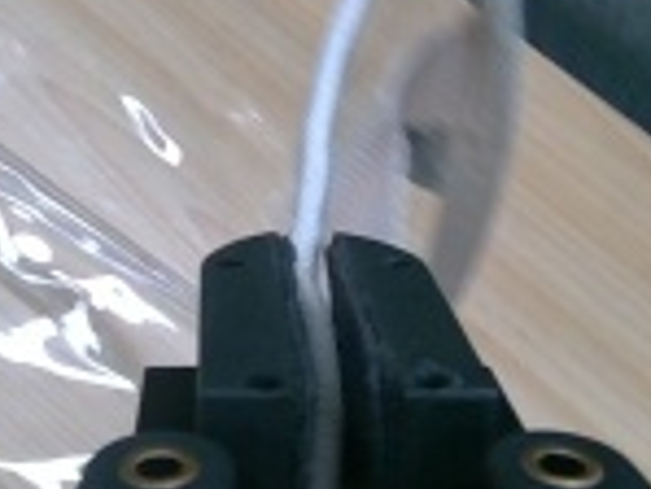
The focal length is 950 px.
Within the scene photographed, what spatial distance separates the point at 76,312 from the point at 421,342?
245 mm

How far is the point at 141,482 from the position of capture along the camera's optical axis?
68 mm

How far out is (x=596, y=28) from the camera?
1513mm

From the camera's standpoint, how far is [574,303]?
1.255ft

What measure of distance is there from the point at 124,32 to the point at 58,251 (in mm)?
104

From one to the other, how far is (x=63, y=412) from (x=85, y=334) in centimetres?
2.8

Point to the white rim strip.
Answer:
[351,98]

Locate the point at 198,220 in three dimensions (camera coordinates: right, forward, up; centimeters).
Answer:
(-4.7, 34.5, 0.9)

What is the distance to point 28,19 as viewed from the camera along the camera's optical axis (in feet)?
1.19

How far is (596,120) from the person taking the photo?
1.438 ft

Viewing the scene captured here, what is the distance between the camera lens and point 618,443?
357mm

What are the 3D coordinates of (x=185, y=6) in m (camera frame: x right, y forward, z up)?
(-0.059, 0.393, 0.099)

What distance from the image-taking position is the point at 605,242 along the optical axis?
40.4cm

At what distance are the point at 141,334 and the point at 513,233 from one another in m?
0.16

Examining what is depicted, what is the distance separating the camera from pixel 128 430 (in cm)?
29.8
